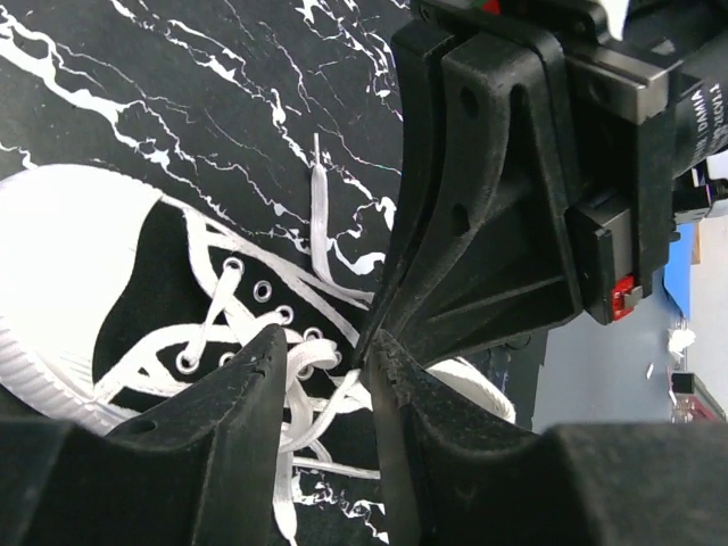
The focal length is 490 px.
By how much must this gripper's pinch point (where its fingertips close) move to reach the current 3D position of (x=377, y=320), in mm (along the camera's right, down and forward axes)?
(16, -3, 22)

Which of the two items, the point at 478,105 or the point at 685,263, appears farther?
the point at 685,263

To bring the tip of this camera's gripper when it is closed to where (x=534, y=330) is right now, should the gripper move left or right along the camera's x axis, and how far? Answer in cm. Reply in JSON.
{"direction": "right", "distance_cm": 7.0}

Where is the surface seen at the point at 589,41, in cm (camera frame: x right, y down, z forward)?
(4.8, -5.0, 10.8)

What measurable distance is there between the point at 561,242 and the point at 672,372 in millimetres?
734

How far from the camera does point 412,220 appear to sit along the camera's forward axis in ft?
0.511

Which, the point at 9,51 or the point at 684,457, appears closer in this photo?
the point at 684,457

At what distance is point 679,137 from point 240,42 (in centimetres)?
22.3

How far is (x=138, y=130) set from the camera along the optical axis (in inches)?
8.65

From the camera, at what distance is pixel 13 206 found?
151 mm

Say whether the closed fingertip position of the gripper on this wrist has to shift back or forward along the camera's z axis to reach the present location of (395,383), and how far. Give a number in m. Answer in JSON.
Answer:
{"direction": "back", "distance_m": 0.050}

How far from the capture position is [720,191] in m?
0.327

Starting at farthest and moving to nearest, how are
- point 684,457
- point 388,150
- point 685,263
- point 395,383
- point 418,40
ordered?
1. point 685,263
2. point 388,150
3. point 418,40
4. point 395,383
5. point 684,457

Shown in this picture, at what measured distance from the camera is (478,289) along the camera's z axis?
16.4 centimetres

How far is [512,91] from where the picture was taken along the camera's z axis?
0.110m

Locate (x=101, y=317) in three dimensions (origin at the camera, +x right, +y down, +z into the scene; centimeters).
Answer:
(-8.8, 1.5, 16.0)

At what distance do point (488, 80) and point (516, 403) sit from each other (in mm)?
359

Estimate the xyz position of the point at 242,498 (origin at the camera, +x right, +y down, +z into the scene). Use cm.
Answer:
(-2.1, 3.9, 8.3)

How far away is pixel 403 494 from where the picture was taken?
84 millimetres

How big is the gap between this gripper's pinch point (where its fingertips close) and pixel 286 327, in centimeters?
5.5

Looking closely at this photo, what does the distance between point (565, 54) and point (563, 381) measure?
1.426 ft

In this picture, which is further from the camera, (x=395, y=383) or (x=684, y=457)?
(x=395, y=383)

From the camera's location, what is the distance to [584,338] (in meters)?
0.536

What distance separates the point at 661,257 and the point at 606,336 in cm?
48.1

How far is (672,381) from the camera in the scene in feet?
2.405

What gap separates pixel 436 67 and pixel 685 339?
0.782 m

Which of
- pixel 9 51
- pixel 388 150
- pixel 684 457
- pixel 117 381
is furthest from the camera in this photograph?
pixel 388 150
